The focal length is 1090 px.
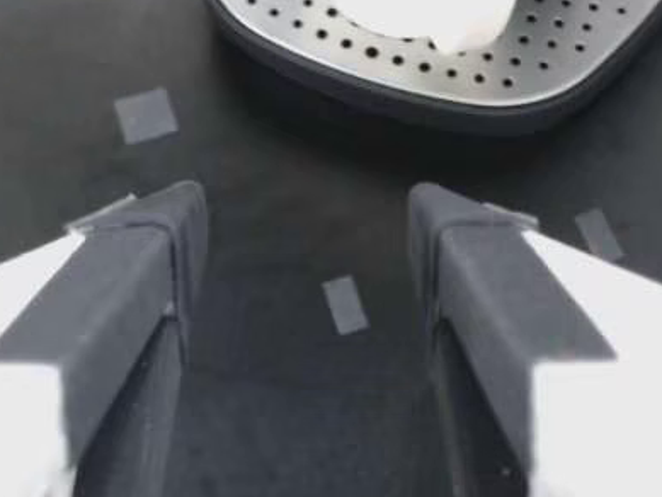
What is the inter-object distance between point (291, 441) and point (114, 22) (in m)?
0.171

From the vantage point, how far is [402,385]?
0.346 meters

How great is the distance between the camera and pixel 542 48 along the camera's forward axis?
359mm

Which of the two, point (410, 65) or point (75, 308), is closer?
point (75, 308)

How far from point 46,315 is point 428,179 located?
303 mm

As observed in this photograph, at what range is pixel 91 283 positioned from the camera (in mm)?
88

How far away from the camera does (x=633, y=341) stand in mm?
74

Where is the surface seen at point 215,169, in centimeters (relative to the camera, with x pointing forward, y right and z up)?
(37.6, -4.0, 2.8)

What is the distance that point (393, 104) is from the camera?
14.00 inches

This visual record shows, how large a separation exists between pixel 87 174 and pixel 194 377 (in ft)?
0.274

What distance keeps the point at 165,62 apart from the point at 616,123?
6.43 inches

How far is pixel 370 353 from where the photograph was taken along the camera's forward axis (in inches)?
13.77

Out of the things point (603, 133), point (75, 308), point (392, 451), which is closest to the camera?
point (75, 308)

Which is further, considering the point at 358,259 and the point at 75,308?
the point at 358,259

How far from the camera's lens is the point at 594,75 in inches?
14.12

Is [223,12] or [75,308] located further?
[223,12]

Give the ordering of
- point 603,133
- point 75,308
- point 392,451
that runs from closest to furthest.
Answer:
1. point 75,308
2. point 392,451
3. point 603,133

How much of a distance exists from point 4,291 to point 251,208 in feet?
0.940

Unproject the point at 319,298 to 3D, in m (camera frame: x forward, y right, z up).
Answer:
(0.357, -0.004, -0.016)

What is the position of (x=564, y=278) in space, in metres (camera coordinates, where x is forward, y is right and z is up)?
(0.087, 0.018, -0.002)

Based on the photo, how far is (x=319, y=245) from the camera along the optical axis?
36.5 cm

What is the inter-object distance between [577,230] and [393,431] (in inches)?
3.70

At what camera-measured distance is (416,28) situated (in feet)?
1.138
